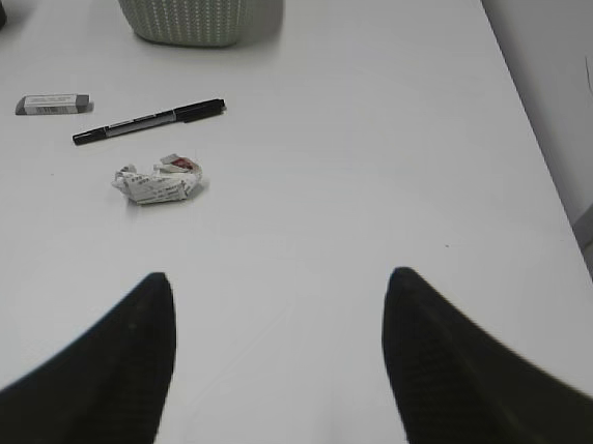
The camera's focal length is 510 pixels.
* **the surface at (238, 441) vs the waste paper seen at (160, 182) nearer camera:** surface at (238, 441)
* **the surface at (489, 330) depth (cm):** 37.5
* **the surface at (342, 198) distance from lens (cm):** 43.2
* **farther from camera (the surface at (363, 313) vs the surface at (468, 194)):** surface at (468, 194)
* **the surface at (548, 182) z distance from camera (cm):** 46.8
